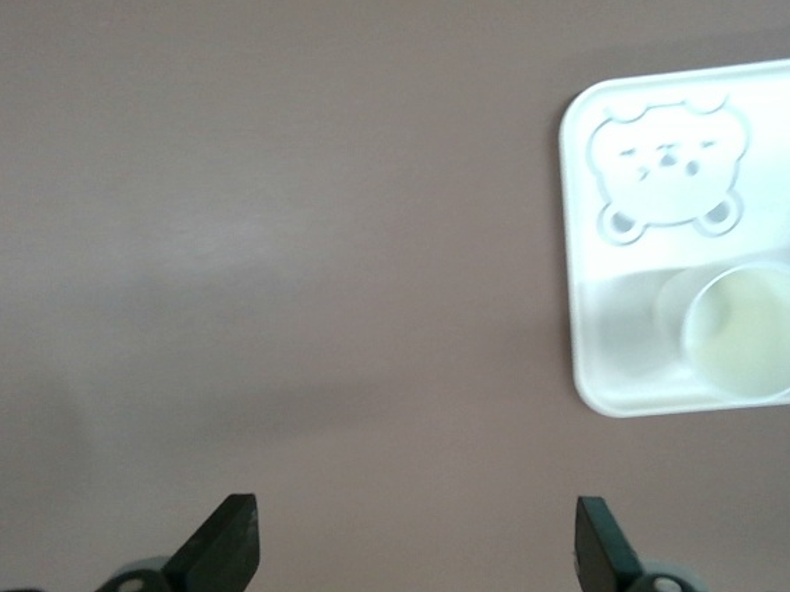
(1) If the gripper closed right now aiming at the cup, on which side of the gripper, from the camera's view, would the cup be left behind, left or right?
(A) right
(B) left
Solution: (A)
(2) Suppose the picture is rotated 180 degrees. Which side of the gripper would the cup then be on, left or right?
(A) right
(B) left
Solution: (B)
